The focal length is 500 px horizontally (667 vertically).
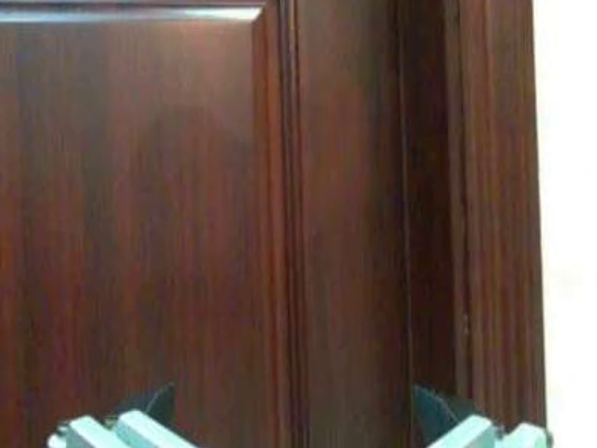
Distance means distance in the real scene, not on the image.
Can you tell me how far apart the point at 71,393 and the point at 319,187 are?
0.975 feet

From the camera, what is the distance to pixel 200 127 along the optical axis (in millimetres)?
514

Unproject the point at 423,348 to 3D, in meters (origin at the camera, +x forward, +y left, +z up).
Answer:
(0.511, -0.125, -0.094)

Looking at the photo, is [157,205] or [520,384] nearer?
[520,384]

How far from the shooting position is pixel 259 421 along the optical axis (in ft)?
1.719

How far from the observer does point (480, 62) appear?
0.455 meters

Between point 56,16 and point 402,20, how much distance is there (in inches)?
13.89

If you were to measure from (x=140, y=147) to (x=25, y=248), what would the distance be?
13.4 cm

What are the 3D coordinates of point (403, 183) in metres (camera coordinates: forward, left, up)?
(0.545, -0.111, 0.032)

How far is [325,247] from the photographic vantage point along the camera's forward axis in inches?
21.19

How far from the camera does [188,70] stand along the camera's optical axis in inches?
20.16

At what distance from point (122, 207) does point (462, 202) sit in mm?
326

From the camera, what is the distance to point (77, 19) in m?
0.488

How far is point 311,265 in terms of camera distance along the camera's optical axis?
0.535 metres

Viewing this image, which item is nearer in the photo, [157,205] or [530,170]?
[530,170]

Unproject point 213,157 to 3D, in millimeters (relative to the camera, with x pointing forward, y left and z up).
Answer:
(517, 89, 51)

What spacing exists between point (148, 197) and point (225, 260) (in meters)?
0.092

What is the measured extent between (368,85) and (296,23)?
3.61 inches

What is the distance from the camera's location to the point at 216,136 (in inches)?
20.39

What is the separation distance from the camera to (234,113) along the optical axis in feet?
1.713

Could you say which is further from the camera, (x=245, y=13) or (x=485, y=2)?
(x=245, y=13)
